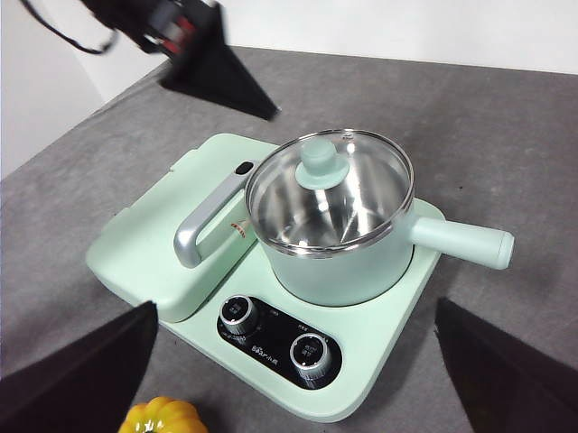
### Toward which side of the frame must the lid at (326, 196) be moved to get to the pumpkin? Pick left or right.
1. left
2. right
1

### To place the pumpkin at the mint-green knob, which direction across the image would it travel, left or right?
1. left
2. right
2

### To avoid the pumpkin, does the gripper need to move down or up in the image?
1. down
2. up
2

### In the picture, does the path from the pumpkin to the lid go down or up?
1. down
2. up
2

